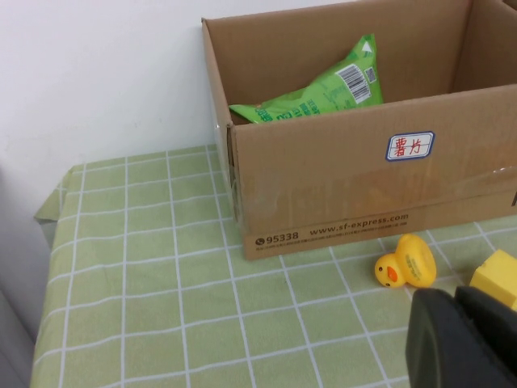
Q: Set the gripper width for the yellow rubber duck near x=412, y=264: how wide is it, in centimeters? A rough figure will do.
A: 5
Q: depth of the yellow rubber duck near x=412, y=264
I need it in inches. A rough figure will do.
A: 16
